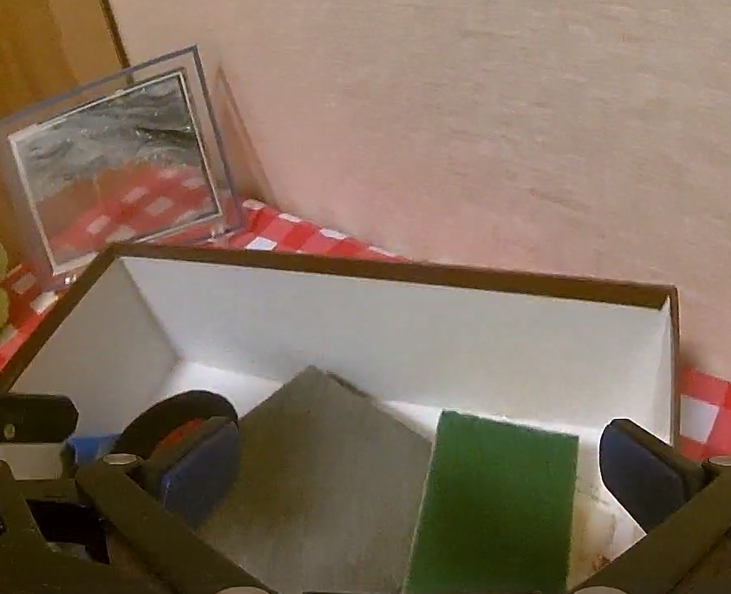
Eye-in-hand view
> the surface at column 655, row 507 vs the surface at column 472, row 480, which is further away
Format: JSON
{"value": "surface at column 472, row 480"}
> the surface at column 283, row 227 vs the surface at column 462, row 578, which is further away
Format: JSON
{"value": "surface at column 283, row 227"}
> the surface at column 429, row 474 vs the surface at column 45, row 285, which is further away
Format: JSON
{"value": "surface at column 45, row 285"}
> How far do you reckon the surface at column 462, row 578 is from the surface at column 532, row 474, in m? Format: JSON
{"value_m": 0.060}
